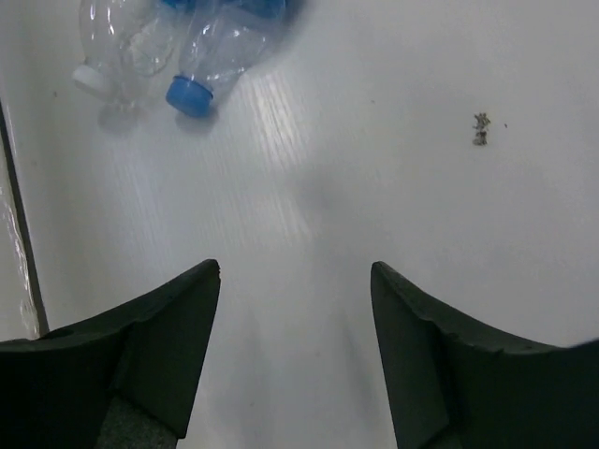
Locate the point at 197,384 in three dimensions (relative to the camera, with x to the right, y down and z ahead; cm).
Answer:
(-3.6, 5.4, 12.0)

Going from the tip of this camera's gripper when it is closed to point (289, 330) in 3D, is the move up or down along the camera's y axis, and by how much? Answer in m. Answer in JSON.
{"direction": "down", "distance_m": 0.065}

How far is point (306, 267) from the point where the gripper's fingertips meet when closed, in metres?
0.144

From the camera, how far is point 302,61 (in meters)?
0.316

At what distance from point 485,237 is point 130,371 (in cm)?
28.7

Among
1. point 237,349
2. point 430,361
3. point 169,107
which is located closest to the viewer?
point 430,361

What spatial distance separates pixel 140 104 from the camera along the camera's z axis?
1.013ft

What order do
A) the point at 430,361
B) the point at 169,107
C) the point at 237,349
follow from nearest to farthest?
1. the point at 430,361
2. the point at 237,349
3. the point at 169,107

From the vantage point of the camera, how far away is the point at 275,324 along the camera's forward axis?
0.285 meters

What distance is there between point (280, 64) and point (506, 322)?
11.14 inches

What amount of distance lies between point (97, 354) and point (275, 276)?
0.227 m

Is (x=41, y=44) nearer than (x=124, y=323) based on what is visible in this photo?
No

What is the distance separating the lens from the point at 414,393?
0.290 feet

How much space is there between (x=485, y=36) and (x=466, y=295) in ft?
0.744

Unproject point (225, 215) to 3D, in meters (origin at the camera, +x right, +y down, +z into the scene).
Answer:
(-0.067, -0.005, 0.297)

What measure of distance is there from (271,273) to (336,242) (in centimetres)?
5.7

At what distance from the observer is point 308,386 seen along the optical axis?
0.279 m

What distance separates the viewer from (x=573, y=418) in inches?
1.60

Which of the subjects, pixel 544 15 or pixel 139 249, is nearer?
pixel 139 249

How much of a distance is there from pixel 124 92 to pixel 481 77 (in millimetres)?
307

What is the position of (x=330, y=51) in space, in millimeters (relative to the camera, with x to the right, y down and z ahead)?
(20, -148, 318)

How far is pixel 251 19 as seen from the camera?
31.8 centimetres

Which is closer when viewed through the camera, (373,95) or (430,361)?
(430,361)

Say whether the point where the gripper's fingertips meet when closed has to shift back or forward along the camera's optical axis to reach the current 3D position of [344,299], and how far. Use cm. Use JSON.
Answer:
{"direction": "forward", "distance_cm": 13.9}

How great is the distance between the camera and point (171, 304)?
9.9cm

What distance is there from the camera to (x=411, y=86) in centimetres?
31.5

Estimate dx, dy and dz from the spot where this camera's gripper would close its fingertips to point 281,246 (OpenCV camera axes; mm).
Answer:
(-15, 1, 145)
